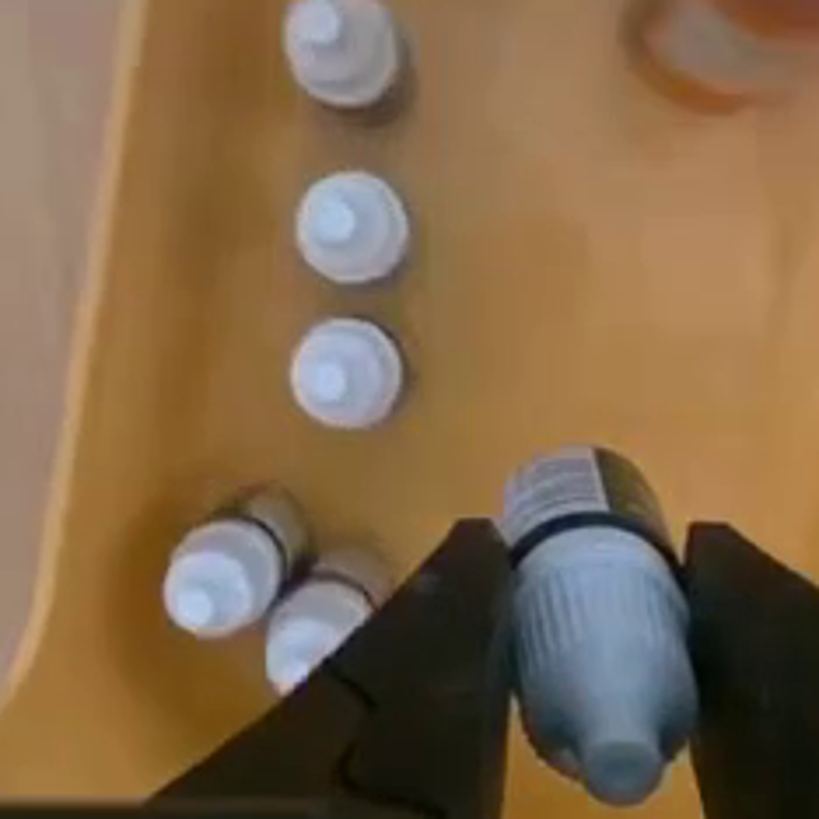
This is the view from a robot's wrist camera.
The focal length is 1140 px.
Input: How wide does the hand have to open to take the small white-capped bottle at (239,558)?
(a) 1.8 cm
(b) 3.2 cm
Output: (a) 1.8 cm
Input: From the camera, how far is the white-capped dropper bottle at (596,603)?
(a) 5.7 cm
(b) 9.3 cm
Output: (b) 9.3 cm
